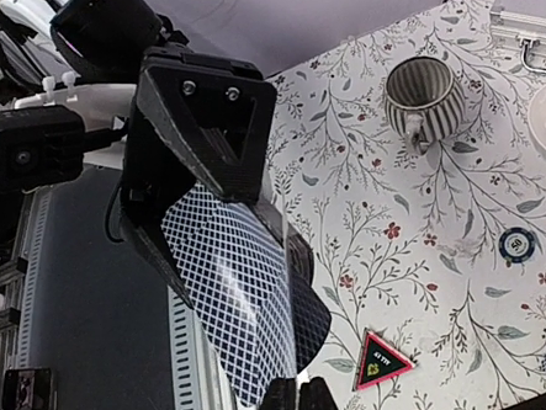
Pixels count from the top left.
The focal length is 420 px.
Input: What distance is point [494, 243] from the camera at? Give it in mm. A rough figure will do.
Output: 399
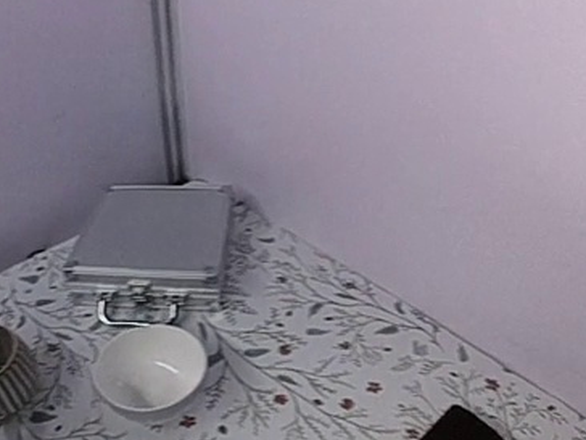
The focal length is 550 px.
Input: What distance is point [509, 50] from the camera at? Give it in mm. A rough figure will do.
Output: 491
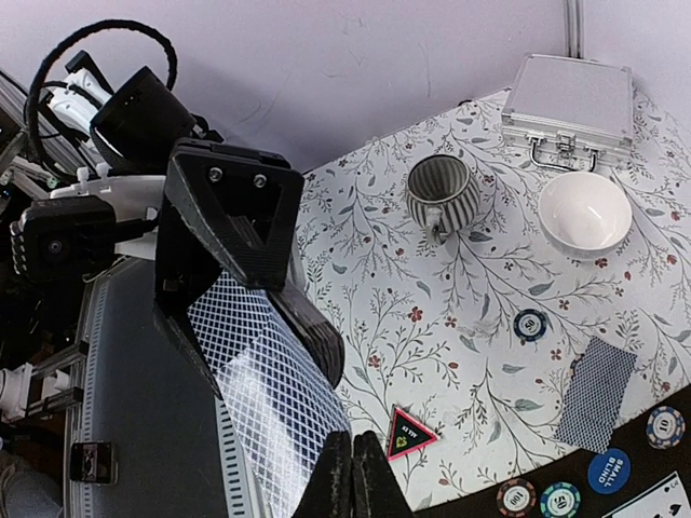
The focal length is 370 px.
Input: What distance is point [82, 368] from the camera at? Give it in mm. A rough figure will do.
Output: 641
